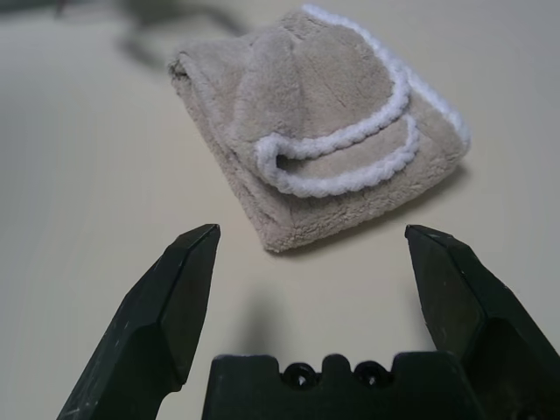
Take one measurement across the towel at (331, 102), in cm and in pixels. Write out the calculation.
Actual span ≈ 12.9 cm
Opposite edges: (220, 165), (403, 62)
Span in the image = √((403 − 220)² + (165 − 62)²) = 210 px
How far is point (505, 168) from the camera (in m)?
0.229
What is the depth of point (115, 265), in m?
0.176
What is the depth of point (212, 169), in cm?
21.7
